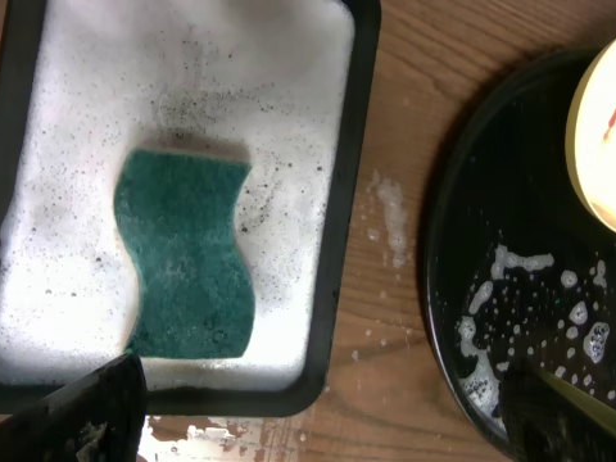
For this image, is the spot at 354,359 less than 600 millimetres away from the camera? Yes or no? Yes
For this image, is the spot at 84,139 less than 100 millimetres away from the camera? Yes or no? No
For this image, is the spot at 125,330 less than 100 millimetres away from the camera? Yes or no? No
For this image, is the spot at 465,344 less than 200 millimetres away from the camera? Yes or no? No
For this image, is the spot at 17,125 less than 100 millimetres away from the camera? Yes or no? No
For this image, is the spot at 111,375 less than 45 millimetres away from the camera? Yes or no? No
